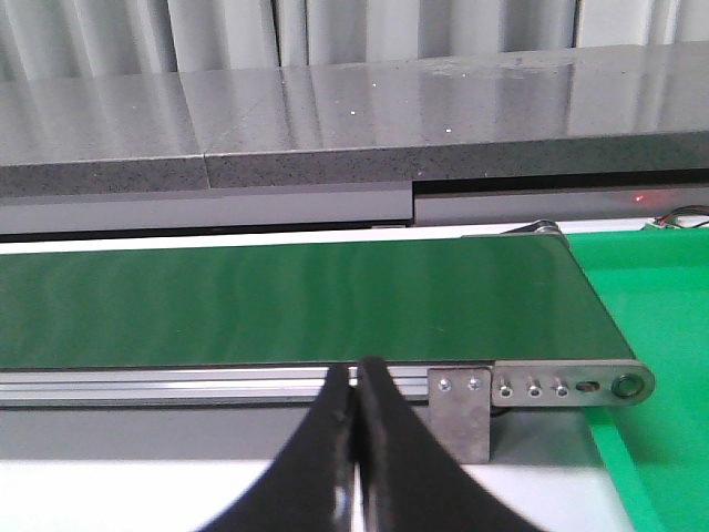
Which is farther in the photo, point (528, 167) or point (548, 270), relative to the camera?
point (528, 167)

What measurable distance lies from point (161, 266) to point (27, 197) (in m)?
0.310

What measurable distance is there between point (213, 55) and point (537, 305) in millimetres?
1034

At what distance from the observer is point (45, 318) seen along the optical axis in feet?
1.190

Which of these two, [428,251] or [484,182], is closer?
[428,251]

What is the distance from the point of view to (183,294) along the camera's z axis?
0.379 metres

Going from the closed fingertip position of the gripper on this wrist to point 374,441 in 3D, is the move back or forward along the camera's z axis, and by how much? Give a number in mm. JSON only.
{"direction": "back", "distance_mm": 35}

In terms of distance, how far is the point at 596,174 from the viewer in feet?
1.923

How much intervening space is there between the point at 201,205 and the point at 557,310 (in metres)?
0.424

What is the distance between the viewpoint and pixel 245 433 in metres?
0.355

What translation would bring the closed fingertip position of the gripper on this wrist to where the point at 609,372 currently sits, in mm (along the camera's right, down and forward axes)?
(130, 30, 167)

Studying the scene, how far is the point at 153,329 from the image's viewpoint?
34.3 centimetres

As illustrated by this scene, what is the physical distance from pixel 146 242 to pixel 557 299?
461 mm

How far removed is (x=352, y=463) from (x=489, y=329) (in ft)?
0.824

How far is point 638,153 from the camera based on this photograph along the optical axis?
55.2 cm

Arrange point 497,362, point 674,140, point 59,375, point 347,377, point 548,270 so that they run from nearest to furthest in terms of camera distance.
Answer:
point 347,377, point 497,362, point 59,375, point 548,270, point 674,140

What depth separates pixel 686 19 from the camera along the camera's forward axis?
1054mm

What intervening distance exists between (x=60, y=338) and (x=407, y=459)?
327 mm

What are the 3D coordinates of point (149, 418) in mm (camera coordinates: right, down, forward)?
(-138, 113, 375)

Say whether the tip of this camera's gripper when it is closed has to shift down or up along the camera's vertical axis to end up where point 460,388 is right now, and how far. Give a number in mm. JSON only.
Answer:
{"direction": "down", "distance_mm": 41}

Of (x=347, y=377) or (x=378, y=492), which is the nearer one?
(x=378, y=492)

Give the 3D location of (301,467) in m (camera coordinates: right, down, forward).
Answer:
(-0.007, 0.029, 0.075)

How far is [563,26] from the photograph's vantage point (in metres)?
1.078

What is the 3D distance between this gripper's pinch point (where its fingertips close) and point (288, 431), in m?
0.255

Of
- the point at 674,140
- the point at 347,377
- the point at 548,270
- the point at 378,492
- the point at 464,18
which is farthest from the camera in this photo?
the point at 464,18

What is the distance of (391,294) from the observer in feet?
1.184

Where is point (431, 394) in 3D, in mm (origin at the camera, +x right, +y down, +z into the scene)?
(44, 77, 300)
